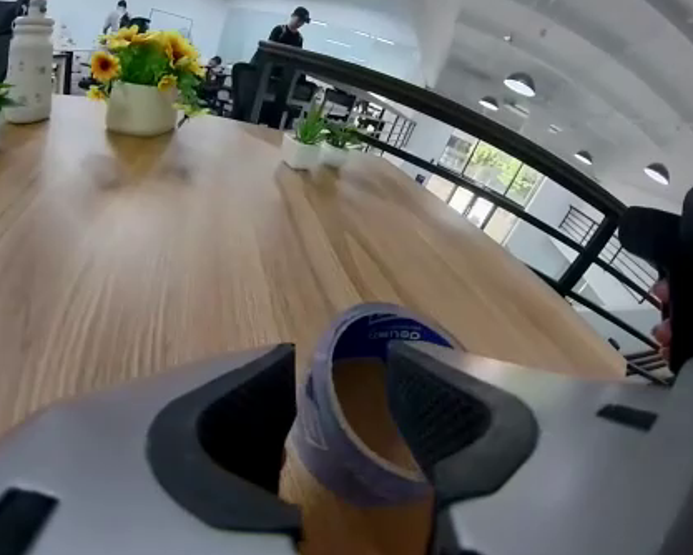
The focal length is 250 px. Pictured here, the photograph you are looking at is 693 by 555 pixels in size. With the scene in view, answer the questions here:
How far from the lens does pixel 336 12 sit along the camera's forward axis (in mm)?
3174

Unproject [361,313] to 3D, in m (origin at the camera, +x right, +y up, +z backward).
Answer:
(0.008, -0.019, -0.134)

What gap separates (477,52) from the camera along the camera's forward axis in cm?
312.4

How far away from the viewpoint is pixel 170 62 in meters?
0.219

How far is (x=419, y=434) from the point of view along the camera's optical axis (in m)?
0.097

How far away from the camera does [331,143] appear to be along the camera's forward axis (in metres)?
0.429

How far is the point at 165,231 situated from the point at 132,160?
0.156 m

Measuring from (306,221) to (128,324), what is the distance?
0.194m

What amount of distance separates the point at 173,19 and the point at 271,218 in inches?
224.78

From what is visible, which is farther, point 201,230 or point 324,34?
point 324,34

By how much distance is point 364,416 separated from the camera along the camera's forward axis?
133 mm

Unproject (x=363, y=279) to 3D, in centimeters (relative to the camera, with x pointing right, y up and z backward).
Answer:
(1.5, -0.2, -22.6)

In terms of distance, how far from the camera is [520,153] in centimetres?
64.3

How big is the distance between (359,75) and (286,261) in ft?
2.713

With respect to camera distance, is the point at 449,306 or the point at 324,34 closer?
the point at 449,306

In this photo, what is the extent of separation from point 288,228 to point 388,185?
33.8cm

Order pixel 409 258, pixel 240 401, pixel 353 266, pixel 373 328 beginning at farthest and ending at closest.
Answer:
pixel 409 258 → pixel 353 266 → pixel 373 328 → pixel 240 401

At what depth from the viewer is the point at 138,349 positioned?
0.109 metres

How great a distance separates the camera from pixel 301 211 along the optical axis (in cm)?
28.0

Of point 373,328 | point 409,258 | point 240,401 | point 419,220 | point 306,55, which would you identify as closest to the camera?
point 240,401

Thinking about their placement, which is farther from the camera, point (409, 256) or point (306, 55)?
point (306, 55)

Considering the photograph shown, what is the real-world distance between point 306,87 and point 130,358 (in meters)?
1.535

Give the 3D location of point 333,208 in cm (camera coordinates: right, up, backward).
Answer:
(-1.8, 9.0, -31.8)
